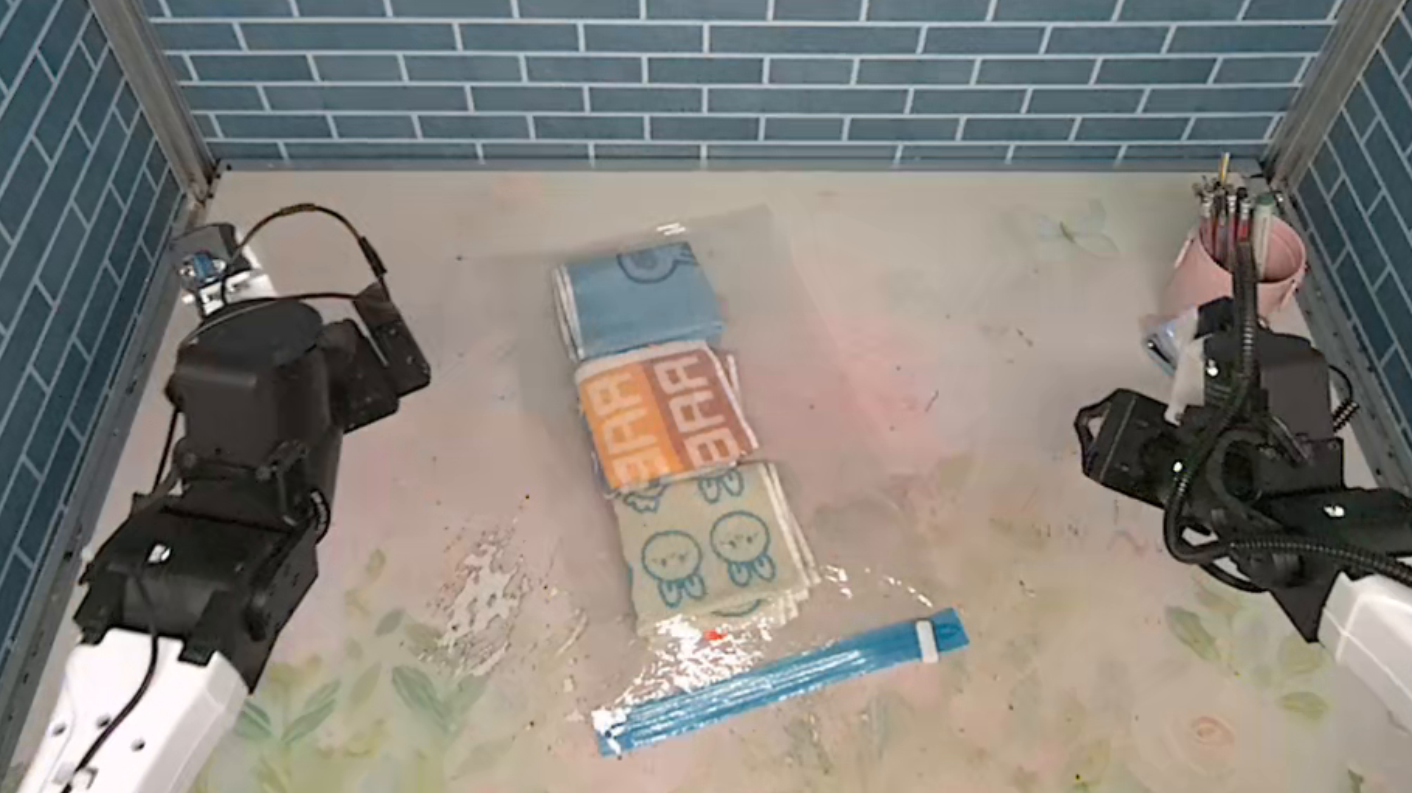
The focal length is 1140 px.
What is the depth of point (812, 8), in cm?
111.4
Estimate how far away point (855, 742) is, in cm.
85.8
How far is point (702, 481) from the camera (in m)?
0.96
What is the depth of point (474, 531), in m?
0.96
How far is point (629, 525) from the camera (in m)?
0.95
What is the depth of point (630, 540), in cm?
92.8
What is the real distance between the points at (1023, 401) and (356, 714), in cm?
63.6
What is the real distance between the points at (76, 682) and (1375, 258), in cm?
114.7
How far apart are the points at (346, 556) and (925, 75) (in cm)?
72.9
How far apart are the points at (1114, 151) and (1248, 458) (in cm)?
68.5
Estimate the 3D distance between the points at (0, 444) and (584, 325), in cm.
49.1
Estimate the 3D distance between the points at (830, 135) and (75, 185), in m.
0.75
